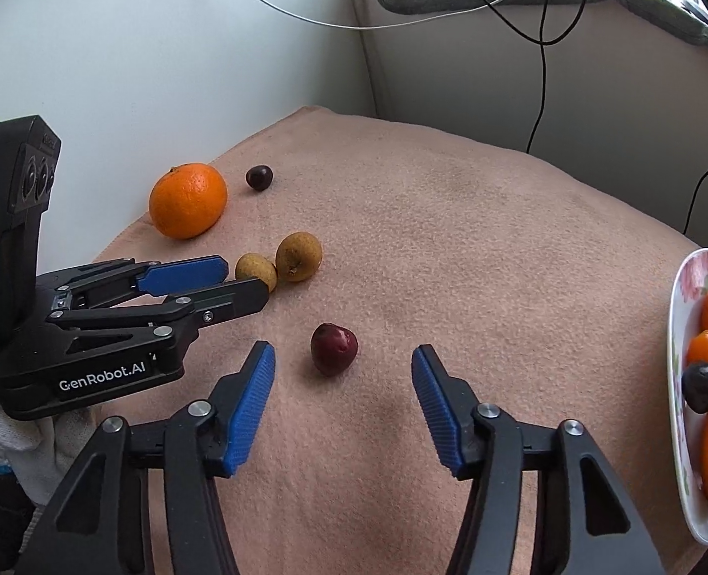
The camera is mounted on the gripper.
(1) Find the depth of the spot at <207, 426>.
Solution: Around 6.9 cm.
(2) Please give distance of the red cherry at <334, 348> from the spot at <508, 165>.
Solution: Around 19.6 cm.
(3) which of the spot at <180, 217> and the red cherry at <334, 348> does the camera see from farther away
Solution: The spot at <180, 217>.
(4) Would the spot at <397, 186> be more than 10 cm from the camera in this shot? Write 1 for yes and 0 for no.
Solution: 1
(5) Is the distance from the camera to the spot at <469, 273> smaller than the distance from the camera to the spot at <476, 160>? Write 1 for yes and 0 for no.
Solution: 1
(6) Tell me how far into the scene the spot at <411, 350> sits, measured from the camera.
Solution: Around 14.4 cm.
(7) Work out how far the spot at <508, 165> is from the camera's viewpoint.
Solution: Around 21.0 cm.
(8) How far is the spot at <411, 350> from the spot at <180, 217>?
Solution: Around 19.6 cm.
